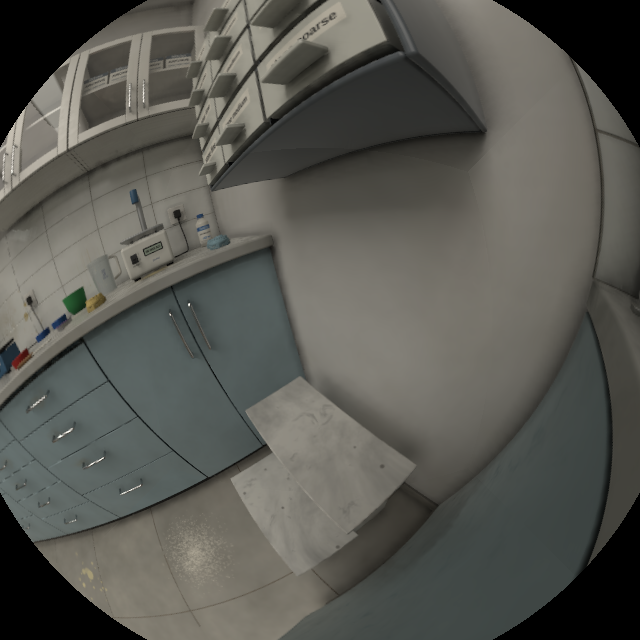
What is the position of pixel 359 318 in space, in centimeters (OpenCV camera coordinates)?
(8.0, -0.3, 44.1)

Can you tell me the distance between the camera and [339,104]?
0.331 ft

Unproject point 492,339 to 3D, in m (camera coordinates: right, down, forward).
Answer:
(0.229, 0.026, 0.228)

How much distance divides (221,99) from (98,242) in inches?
39.45

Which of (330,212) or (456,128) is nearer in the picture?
(456,128)

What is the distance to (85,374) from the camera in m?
0.331

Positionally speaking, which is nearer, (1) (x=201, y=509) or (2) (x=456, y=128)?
(2) (x=456, y=128)

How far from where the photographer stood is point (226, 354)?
2.012ft

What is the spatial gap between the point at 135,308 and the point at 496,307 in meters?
0.704

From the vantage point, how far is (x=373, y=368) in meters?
0.477

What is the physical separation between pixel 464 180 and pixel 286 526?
817mm

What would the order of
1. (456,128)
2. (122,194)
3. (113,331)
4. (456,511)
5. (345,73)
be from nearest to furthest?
(345,73)
(456,128)
(456,511)
(113,331)
(122,194)

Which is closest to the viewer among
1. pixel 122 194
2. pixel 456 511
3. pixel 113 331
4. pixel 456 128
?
pixel 456 128

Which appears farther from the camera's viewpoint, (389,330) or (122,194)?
(122,194)

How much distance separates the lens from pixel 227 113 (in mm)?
161

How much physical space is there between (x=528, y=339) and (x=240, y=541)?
3.498 ft

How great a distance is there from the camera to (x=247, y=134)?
0.155 m

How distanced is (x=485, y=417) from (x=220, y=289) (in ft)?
2.175

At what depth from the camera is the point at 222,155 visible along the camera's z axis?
218 millimetres

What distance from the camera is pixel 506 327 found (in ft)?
0.673

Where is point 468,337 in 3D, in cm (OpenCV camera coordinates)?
(20.9, 2.5, 25.9)

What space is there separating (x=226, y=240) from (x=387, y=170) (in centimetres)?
51.4

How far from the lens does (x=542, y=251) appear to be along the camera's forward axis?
0.135 m
